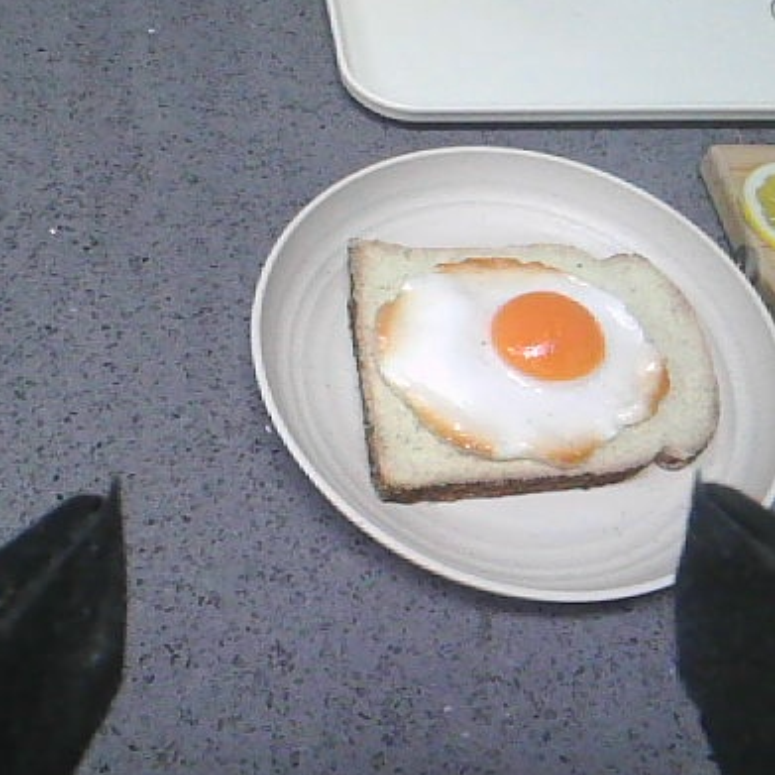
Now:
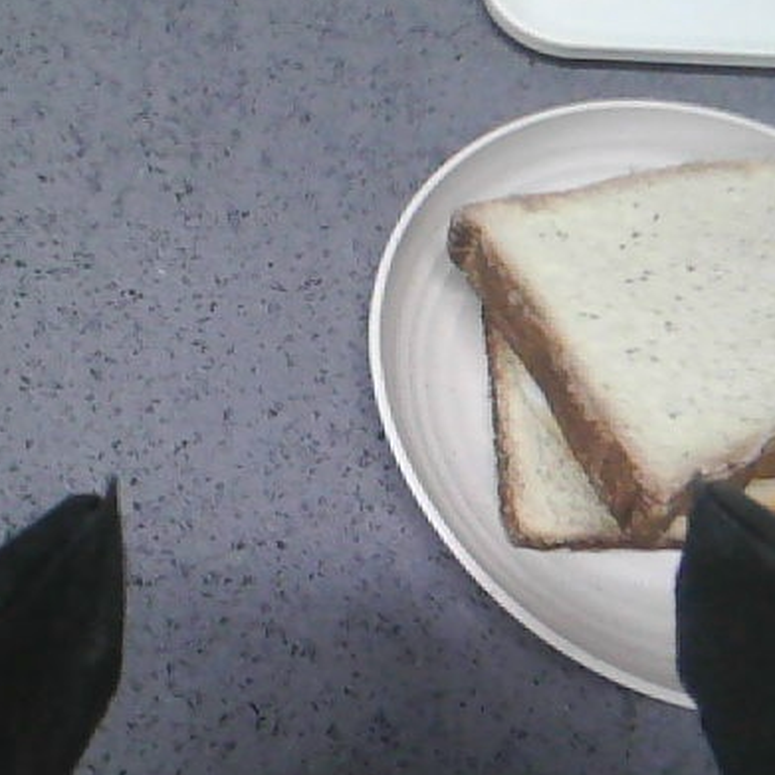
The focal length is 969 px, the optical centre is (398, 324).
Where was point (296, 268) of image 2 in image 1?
[190, 300]
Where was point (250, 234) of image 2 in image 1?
[150, 276]
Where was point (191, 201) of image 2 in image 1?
[96, 252]
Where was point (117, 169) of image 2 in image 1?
[31, 230]
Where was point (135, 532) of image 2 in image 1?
hidden
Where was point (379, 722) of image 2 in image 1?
[276, 650]
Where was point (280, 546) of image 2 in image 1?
[185, 519]
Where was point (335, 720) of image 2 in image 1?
[239, 652]
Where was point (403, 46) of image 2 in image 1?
[274, 120]
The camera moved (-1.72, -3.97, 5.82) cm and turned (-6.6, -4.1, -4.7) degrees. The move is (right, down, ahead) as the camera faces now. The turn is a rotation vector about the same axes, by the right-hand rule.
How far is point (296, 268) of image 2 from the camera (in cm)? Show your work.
In image 1: (190, 300)
Lens distortion: small
With the camera's turn undone = (190, 300) rotated by (6.6, 4.1, 4.7) degrees = (267, 174)
Parallax in y = 174 - 268 = -94 px
Pixels from centre = 174 - 324 = -150 px
Depth = (focal length * move down - pixels from centre * move ahead) / parallax = (969 * (-3.97) - (-150) * 5.82) / (-94) = (-3846.93 - (-873)) / (-94) = -2973.93 / (-94) = 31.6 cm
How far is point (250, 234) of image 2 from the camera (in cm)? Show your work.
In image 1: (150, 276)
Lens distortion: small
With the camera's turn undone = (150, 276) rotated by (6.6, 4.1, 4.7) degrees = (229, 147)
Parallax in y = 147 - 234 = -87 px
Pixels from centre = 147 - 324 = -177 px
Depth = (focal length * move down - pixels from centre * move ahead) / parallax = (969 * (-3.97) - (-177) * 5.82) / (-87) = (-3846.93 - (-1030.14)) / (-87) = -2816.79 / (-87) = 32.4 cm
